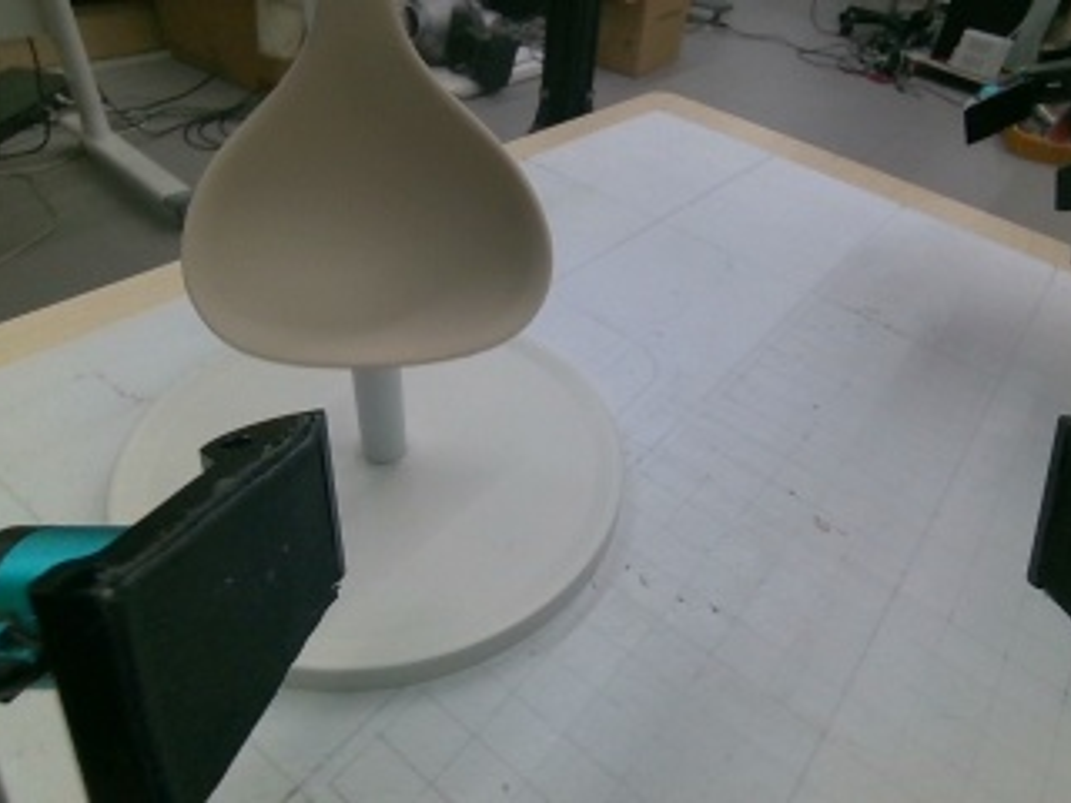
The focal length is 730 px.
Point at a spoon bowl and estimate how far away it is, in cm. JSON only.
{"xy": [359, 235], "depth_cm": 21.4}
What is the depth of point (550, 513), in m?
0.302
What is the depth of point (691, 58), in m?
2.828
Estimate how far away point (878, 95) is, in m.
2.798
